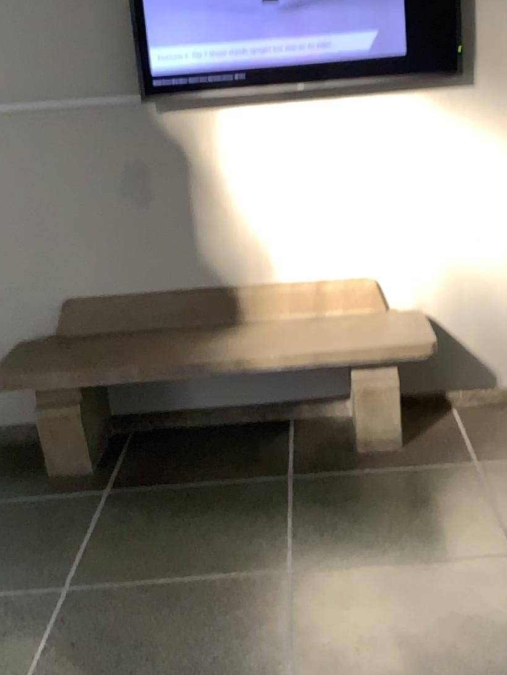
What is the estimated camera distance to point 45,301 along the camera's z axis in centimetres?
423

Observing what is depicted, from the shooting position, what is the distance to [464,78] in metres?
3.88

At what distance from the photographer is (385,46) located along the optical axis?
379cm

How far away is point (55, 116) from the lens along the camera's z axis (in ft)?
13.2

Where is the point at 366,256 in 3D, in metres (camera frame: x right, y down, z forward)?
(0.47, -0.34, 4.12)

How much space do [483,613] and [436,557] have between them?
33 centimetres

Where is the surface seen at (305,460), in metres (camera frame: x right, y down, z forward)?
(0.20, 0.46, 3.80)

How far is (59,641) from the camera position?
9.23 ft

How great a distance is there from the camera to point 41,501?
12.3 feet

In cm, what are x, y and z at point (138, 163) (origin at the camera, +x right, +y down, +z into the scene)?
(-46, -71, 406)

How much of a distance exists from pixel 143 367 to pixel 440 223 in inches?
52.9

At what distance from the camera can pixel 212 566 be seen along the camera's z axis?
313cm

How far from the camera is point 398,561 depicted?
303 cm

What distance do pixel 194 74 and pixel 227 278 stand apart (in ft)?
2.77

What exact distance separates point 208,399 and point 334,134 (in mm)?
1172

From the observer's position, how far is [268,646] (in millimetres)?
2688
